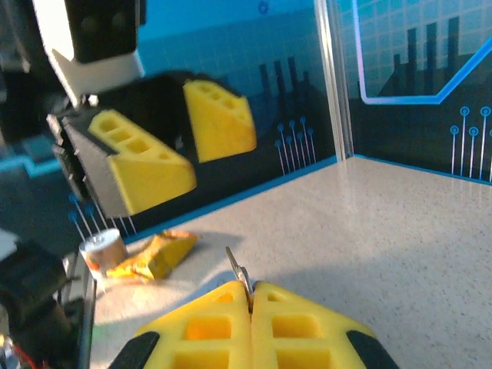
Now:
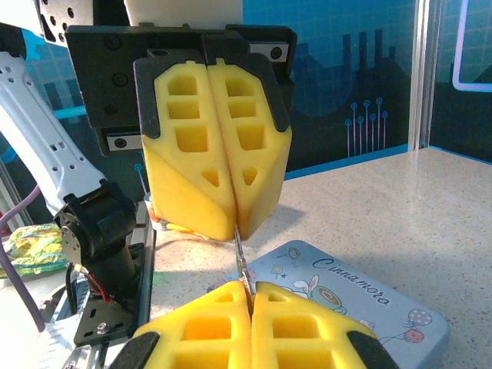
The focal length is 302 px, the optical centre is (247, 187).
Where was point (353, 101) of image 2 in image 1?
[279, 123]
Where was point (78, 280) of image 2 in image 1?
[6, 355]
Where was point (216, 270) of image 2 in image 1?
[158, 312]
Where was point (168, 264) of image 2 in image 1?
[109, 314]
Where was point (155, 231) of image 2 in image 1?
[95, 280]
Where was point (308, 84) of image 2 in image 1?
hidden
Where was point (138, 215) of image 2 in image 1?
[77, 266]
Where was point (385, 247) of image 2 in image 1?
[315, 260]
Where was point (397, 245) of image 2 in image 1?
[326, 256]
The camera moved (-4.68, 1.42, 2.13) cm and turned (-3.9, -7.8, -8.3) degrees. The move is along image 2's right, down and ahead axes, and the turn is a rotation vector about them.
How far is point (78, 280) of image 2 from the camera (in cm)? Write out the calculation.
Match in image 1: (6, 355)
Lens distortion: small
With the camera's turn undone = (6, 355) rotated by (3.9, 7.8, 8.3) degrees = (56, 286)
Parallax in x = 56 - 78 = -22 px
Pixels from centre = 56 - 247 = -191 px
Depth = (focal length × move right - pixels from centre × move ahead) / parallax = (302 × (-4.68) - (-191) × 2.13) / (-22) = (-1413.36 - (-406.83)) / (-22) = -1006.53 / (-22) = 45.8 cm
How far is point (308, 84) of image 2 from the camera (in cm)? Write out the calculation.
Match in image 1: hidden, so can't triangulate
Depth by eye ≈ 72.7 cm
